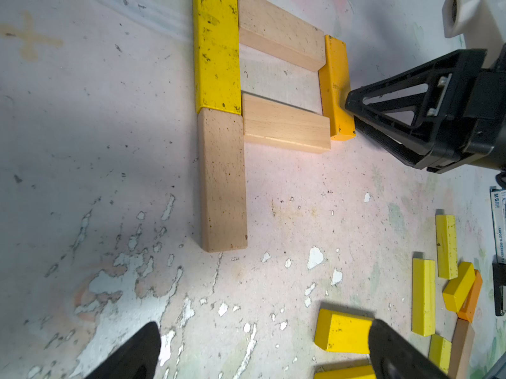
The side-to-side move that centers the gripper on the tan plank at x=280, y=125 is 1.3 cm to the right.
Moving straight along its axis, the tool tip reaches the level of the yellow plank at x=341, y=330 after 5.9 cm.
For the orange block at x=468, y=309 versus the yellow block at x=335, y=84, the item nearer the tool tip is the yellow block.
